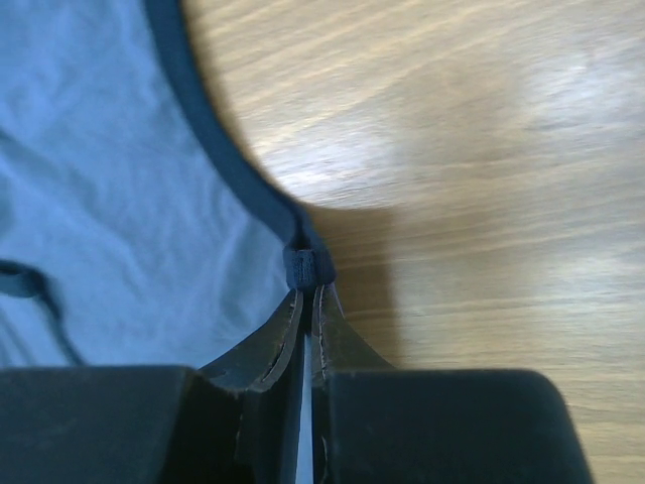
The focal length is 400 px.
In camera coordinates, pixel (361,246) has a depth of 0.20 metres.
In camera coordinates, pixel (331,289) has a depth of 0.14 metres.
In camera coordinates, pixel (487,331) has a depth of 0.18 metres.
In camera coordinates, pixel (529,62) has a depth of 0.15 metres.
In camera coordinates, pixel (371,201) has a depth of 0.19 metres.
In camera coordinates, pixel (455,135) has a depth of 0.17 metres.
